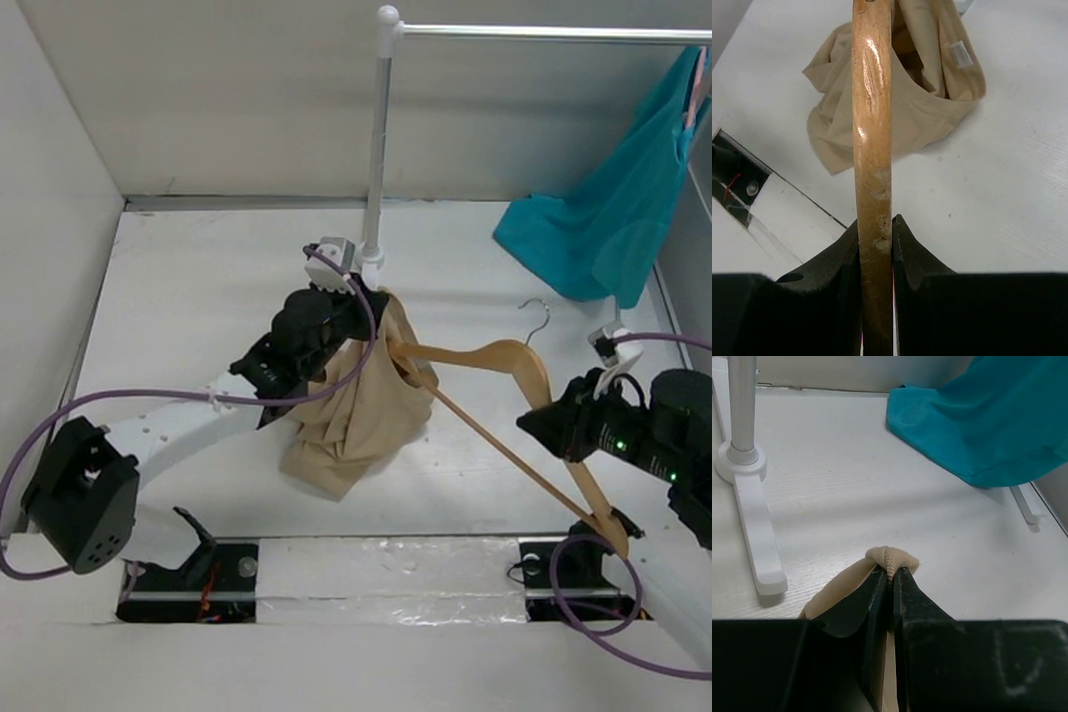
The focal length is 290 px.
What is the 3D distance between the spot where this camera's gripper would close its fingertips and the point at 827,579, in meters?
0.233

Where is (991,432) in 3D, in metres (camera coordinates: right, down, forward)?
(0.190, -0.189, 0.535)

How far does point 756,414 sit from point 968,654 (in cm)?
50.7

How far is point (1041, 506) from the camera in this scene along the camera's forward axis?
0.608 meters

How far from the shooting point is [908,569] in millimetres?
137

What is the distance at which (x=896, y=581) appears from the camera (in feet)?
0.383

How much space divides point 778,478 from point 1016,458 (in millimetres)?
394

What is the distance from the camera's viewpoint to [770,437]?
1.436ft

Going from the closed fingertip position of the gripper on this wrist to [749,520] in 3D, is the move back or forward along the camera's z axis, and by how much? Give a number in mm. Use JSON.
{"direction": "forward", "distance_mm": 195}

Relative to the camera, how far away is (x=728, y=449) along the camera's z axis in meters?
0.364

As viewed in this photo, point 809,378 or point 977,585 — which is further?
point 809,378

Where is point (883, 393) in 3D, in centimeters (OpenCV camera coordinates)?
(-1.4, -29.3, 60.8)

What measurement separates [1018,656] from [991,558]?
483 millimetres

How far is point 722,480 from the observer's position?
1.236 feet

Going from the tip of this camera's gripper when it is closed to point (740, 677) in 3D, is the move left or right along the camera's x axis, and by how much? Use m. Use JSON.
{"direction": "left", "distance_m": 0.016}

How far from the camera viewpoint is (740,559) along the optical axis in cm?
33.9

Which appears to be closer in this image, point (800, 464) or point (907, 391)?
point (800, 464)

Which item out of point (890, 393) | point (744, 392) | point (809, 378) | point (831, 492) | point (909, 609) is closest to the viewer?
point (909, 609)

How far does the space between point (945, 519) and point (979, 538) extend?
0.072 metres

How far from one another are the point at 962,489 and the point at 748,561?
378 millimetres

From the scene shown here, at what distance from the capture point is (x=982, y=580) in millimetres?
456

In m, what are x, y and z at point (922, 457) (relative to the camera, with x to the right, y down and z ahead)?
(0.061, -0.143, 0.543)

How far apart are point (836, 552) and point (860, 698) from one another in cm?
32.3

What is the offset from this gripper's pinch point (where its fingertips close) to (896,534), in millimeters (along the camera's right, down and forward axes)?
(9, -18, 288)

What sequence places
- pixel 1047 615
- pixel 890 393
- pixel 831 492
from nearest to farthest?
1. pixel 831 492
2. pixel 1047 615
3. pixel 890 393

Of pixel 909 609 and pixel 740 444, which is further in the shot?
pixel 740 444

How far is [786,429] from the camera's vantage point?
45.6 centimetres
